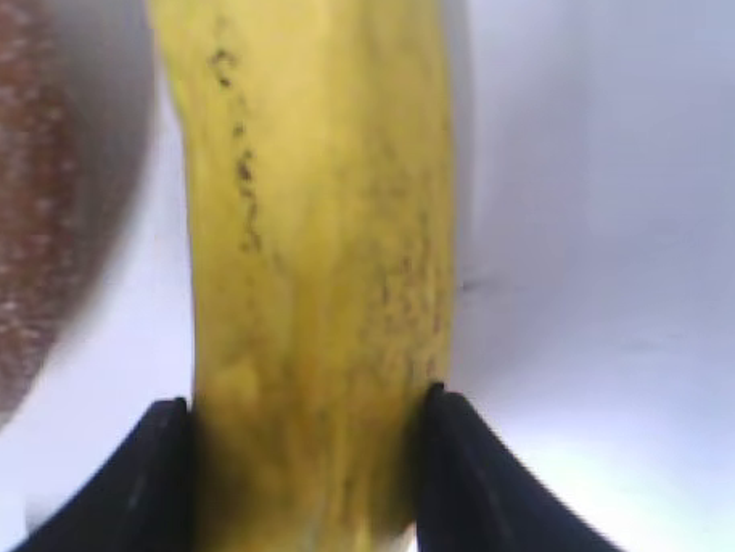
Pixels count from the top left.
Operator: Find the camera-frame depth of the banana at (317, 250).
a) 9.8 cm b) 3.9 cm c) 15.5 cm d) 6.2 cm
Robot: a) 9.8 cm
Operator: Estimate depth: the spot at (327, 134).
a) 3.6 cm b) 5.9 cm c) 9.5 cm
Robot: c) 9.5 cm
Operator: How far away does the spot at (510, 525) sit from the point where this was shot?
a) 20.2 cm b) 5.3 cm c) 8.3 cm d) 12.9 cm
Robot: c) 8.3 cm
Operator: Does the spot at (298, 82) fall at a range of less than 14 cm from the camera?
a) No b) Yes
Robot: b) Yes
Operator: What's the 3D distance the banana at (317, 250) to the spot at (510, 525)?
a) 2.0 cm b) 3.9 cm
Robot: b) 3.9 cm
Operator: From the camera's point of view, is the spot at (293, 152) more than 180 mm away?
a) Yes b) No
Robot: b) No
